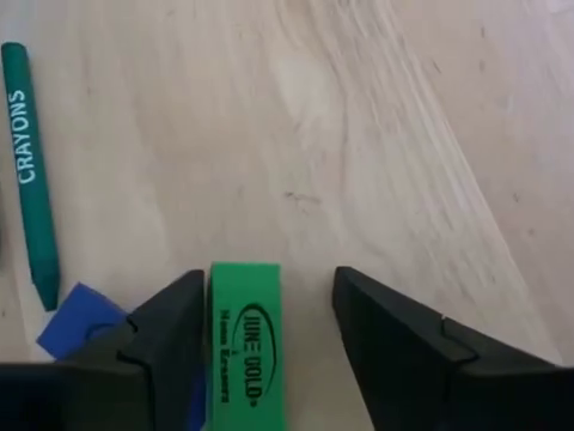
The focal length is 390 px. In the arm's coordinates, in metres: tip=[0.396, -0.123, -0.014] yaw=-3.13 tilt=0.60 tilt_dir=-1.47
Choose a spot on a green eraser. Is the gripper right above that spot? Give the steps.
Green eraser: at (244, 341)
Where the gripper would land: (270, 283)
Gap right in the picture ~ -0.007 m
Gap up in the picture ~ -0.015 m
Picture right, in the arm's axes = (cos(yaw), sin(yaw)) = (cos(-3.13), sin(-3.13)) = (-1.000, -0.012)
Picture up, in the arm's axes = (-sin(yaw), cos(yaw)) = (0.012, -1.000)
Move = gap right * picture right + gap up * picture up = -0.007 * (-1.000, -0.012) + (-0.015) * (0.012, -1.000) = (0.007, 0.015) m
New position = tip + move = (0.396, -0.123) + (0.007, 0.015) = (0.403, -0.108) m
Length of the move = sqrt(0.007**2 + 0.015**2) = 0.017 m
Lined up (within 0.02 m)? 0.017 < 0.02, so yes
